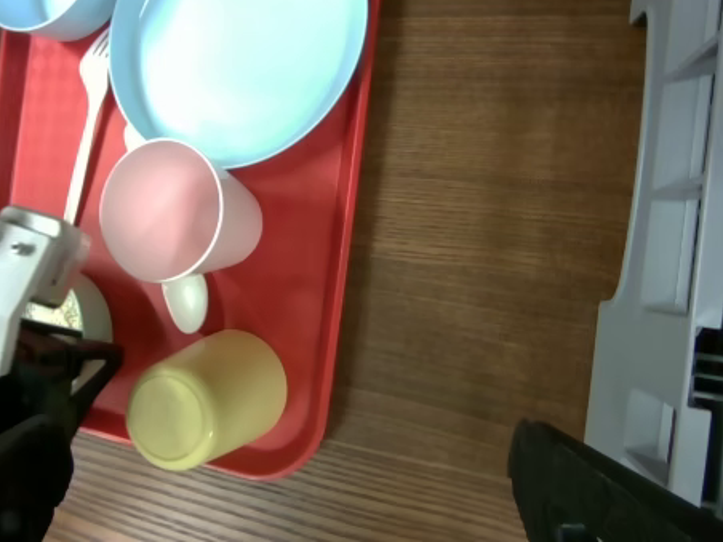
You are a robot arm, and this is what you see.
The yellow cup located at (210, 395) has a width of 6.1 centimetres.
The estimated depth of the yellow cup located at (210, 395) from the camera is 26.6 centimetres.
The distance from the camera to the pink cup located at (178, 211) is 33.0 centimetres.
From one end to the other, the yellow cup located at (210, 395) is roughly 10.0 centimetres.
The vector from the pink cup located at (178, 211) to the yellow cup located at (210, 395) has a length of 12.2 centimetres.
